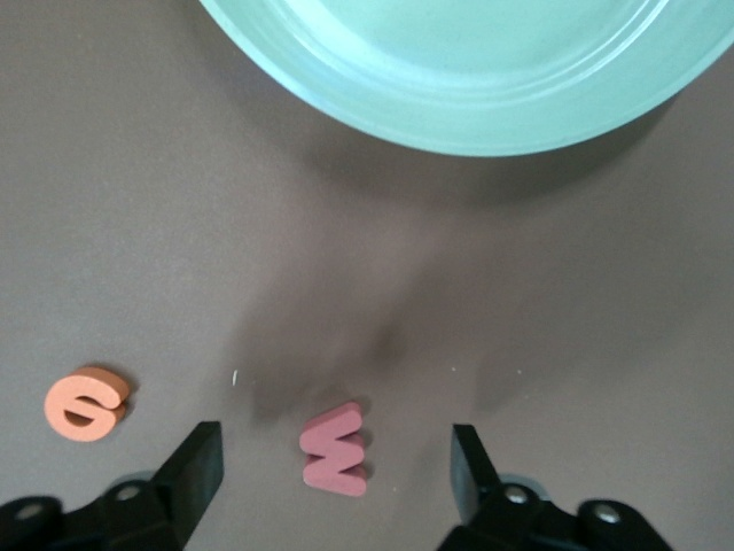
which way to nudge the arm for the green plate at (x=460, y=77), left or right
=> Right, that's it.
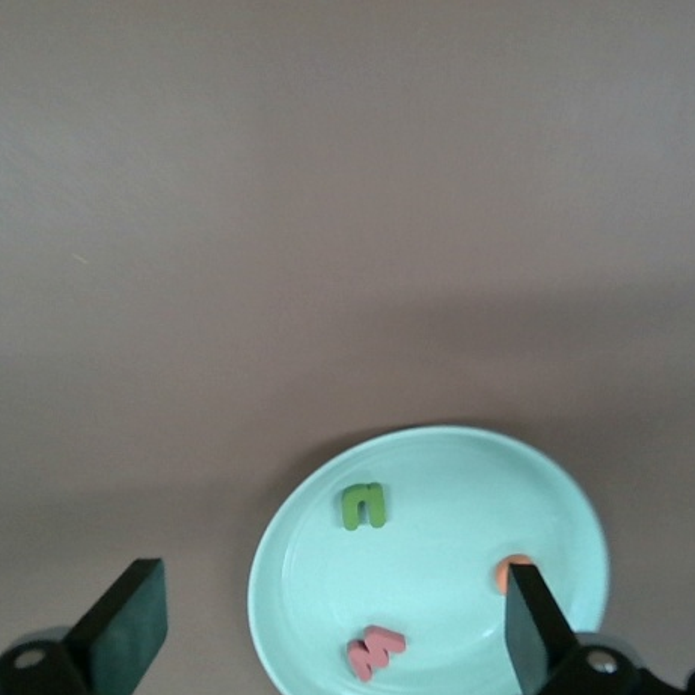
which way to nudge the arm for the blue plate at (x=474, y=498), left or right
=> Right, that's it.
